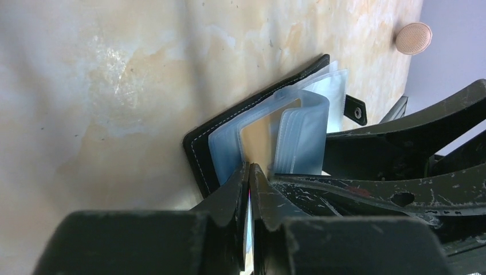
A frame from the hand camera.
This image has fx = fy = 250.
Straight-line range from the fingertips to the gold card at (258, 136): 0.8 in.
